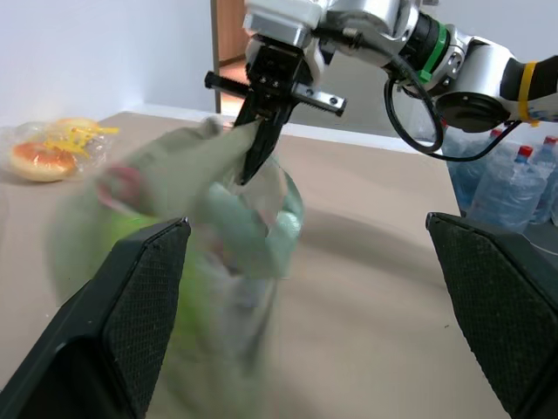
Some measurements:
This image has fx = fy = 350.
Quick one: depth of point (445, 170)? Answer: 651 mm.
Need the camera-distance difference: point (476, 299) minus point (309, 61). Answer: -191 mm.
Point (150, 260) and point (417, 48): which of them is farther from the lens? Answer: Point (417, 48).
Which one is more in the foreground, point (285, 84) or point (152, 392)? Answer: Point (152, 392).
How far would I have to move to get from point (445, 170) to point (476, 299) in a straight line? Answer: 640 mm.
